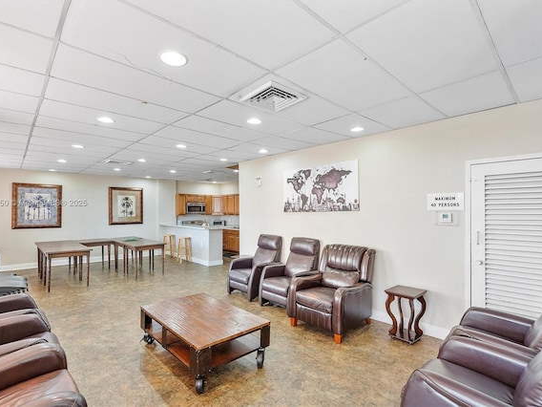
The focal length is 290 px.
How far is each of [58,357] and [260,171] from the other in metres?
4.33

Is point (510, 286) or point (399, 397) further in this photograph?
point (510, 286)

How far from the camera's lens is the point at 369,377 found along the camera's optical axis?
2531 mm

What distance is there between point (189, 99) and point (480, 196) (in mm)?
3078

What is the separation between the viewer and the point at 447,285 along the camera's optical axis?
325 centimetres

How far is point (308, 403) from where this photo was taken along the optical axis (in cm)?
219

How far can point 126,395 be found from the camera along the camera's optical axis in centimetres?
227

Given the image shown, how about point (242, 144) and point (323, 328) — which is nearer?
point (323, 328)

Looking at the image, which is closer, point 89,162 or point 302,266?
point 302,266

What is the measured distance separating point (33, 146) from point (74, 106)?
2.47 metres

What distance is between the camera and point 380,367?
2.70m

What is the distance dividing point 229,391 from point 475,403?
1722 mm

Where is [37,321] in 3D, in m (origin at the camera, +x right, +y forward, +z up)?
(-1.86, 2.30, -0.94)

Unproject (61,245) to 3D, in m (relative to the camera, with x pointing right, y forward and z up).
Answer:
(-4.50, 6.21, -0.89)

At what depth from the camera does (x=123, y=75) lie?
212 centimetres

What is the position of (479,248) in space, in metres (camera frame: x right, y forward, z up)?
(2.19, 3.04, -0.48)

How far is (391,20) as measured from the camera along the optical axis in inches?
60.3

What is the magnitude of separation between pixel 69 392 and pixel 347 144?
12.8ft

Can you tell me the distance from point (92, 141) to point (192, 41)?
127 inches

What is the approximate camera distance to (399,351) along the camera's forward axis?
302 centimetres

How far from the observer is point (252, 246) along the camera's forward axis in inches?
230

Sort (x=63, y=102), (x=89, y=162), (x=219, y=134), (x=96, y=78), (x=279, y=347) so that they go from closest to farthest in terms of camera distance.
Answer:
(x=96, y=78), (x=63, y=102), (x=279, y=347), (x=219, y=134), (x=89, y=162)

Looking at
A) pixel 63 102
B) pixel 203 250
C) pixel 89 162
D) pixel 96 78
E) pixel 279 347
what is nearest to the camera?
pixel 96 78
